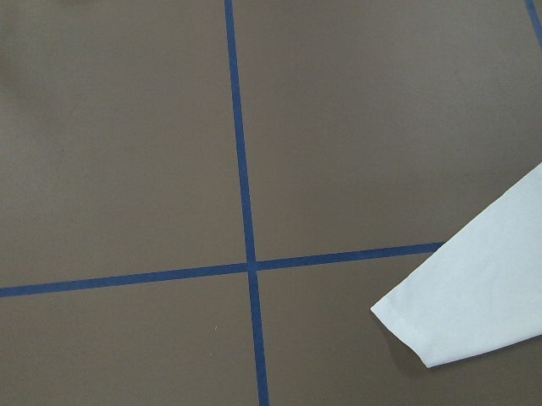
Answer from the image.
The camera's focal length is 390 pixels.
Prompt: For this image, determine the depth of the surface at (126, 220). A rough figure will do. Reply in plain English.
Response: In this image, the depth of the surface at (126, 220) is roughly 17 inches.

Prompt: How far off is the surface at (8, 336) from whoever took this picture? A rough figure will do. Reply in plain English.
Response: From where the picture was taken, the surface at (8, 336) is about 16 inches away.

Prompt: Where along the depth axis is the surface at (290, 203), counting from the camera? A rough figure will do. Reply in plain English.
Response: The distance from the camera to the surface at (290, 203) is 18 inches.

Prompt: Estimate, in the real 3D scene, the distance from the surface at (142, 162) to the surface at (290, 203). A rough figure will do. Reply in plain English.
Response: The surface at (290, 203) lies at a distance from the surface at (142, 162) of about 7 inches.

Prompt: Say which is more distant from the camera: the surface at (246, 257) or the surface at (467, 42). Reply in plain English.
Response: Looking at the surface at (246, 257) and the surface at (467, 42), the one further back is the surface at (467, 42).

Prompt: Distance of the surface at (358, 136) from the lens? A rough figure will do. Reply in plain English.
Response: The distance between the lens and the surface at (358, 136) is 18 inches.

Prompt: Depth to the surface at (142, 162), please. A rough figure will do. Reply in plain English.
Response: The camera is separated from the surface at (142, 162) by 18 inches.

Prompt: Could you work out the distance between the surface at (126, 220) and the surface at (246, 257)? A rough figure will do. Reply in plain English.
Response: The surface at (126, 220) and the surface at (246, 257) sit about 6 inches from each other.

